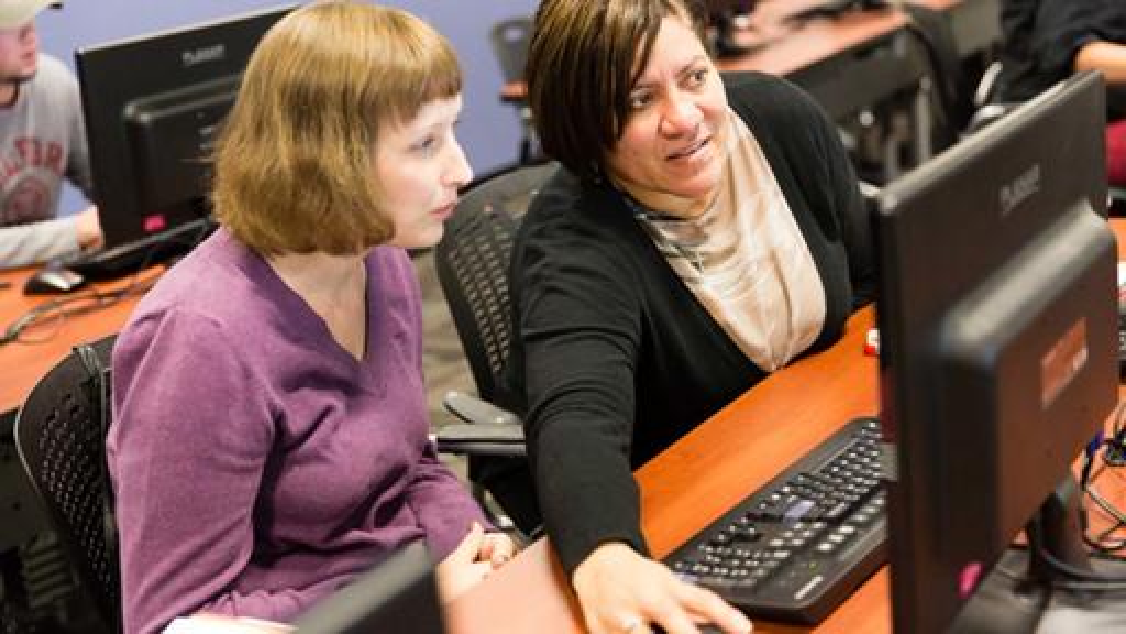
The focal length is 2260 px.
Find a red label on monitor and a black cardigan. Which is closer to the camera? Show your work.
Red label on monitor: pixel (1063, 362), depth ≈ 221.9 cm
Black cardigan: pixel (649, 322), depth ≈ 301.4 cm
Compare the depths: 221.9 < 301.4
Answer: red label on monitor
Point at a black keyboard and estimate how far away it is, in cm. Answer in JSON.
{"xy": [799, 533], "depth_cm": 254.9}
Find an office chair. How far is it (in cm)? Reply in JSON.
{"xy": [487, 322], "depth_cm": 333.7}
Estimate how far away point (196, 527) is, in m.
2.602
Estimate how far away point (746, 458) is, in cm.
282.1
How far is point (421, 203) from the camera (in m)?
2.770
